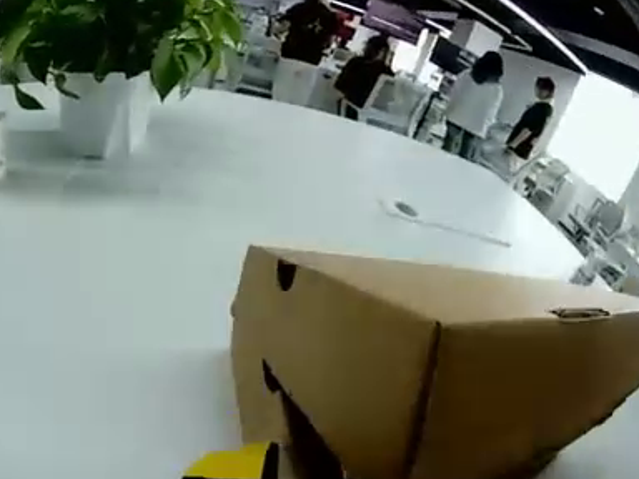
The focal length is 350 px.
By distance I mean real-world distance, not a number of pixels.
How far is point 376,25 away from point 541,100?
1.748 m

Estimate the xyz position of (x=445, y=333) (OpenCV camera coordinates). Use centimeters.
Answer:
(2.4, 1.7, 6.3)

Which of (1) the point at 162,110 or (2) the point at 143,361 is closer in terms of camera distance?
(2) the point at 143,361

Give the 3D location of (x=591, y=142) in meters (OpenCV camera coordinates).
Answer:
(3.986, -1.600, 3.908)

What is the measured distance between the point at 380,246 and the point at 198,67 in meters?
0.327

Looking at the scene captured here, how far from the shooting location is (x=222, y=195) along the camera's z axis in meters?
0.422

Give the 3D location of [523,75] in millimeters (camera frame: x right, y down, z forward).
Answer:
(3688, -3120, 5151)

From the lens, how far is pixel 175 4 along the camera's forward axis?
1.081 ft

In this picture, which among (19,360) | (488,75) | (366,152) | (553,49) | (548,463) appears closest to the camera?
(19,360)

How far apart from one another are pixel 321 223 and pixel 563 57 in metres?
6.407

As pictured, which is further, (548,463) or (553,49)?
(553,49)

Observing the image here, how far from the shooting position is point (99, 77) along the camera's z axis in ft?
1.072

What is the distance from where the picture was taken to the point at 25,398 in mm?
148

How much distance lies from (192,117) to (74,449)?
0.656m

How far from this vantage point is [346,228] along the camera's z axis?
0.446 m

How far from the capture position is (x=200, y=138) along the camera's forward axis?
56.8 centimetres

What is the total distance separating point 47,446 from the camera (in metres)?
0.131

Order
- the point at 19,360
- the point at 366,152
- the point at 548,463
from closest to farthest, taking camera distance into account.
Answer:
1. the point at 19,360
2. the point at 548,463
3. the point at 366,152

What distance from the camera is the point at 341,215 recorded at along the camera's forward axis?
1.549 feet

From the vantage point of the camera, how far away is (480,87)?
9.098 ft

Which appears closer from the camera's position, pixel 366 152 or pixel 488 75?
pixel 366 152

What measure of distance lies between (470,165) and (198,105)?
88.3 cm
